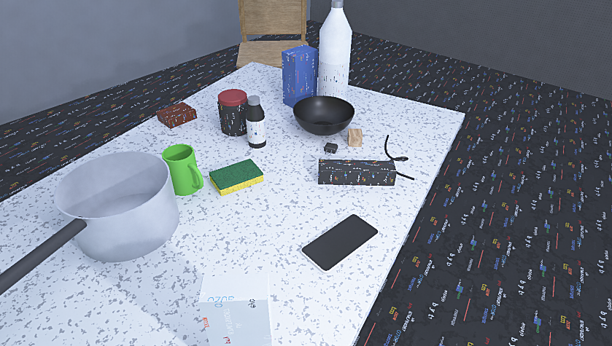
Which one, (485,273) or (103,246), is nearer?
(103,246)

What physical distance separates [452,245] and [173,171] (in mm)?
1371

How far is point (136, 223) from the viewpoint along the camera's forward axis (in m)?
0.68

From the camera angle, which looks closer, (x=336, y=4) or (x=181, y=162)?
(x=181, y=162)

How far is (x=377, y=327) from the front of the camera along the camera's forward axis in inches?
56.39

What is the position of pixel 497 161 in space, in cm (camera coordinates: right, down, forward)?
(113.1, -6.9, 227.0)

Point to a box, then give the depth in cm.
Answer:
(176, 115), 108.6 cm

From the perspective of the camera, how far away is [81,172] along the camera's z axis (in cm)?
76.2

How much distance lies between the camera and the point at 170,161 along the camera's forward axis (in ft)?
2.64

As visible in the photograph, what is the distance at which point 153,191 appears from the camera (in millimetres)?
855

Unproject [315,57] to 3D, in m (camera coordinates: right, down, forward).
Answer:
(0.028, -0.340, 1.130)

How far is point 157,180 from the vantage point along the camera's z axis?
82.8 cm

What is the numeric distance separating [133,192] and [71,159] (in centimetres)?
171.1

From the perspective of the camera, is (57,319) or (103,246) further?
(103,246)

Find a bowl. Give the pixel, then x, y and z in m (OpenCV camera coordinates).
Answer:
[323,114], at (0.051, -0.171, 1.129)

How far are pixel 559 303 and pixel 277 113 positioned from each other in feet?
4.39

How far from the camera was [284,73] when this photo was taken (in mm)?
1141

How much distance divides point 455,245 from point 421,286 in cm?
30.7

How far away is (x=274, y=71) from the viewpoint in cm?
140.3

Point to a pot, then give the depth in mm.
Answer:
[105, 197], 827 mm

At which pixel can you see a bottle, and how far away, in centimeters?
(255, 123), 96.5 centimeters
